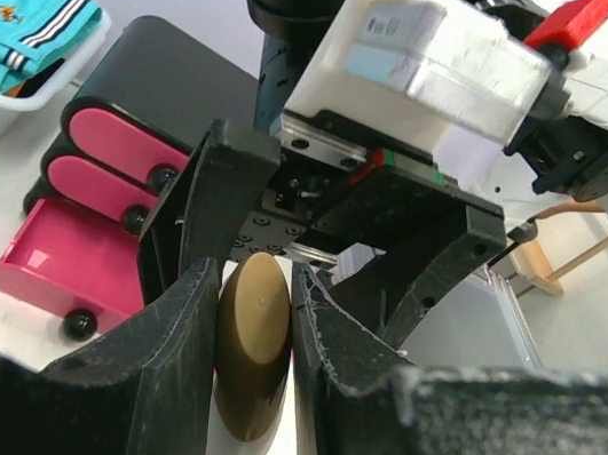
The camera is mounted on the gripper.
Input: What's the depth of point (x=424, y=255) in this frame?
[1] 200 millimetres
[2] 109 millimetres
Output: 1
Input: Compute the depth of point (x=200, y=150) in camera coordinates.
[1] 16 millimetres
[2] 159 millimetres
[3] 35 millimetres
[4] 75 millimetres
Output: 2
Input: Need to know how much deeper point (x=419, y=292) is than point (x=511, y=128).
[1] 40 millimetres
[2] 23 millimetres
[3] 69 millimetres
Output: 3
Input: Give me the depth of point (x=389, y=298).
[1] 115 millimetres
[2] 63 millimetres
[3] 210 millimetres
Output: 3
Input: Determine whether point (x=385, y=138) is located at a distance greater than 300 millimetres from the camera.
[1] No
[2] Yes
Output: 1
